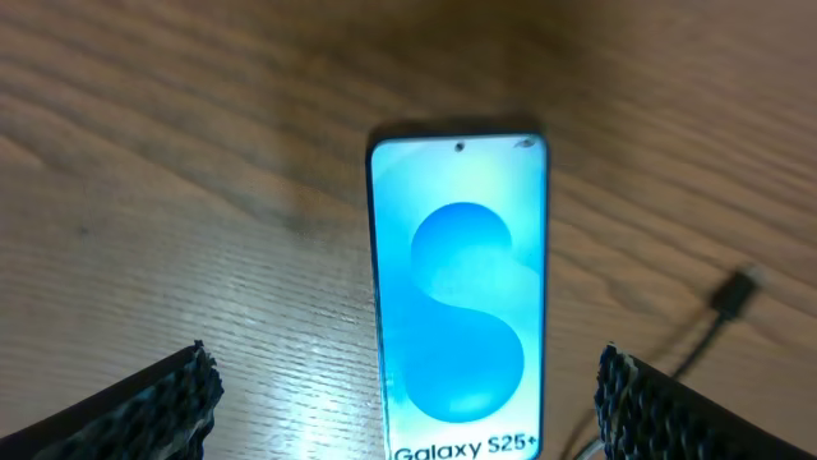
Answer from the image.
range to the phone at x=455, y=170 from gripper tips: 93 mm
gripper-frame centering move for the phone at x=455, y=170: right by 18 mm / up by 20 mm
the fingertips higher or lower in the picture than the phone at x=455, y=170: lower
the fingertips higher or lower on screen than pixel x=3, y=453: higher
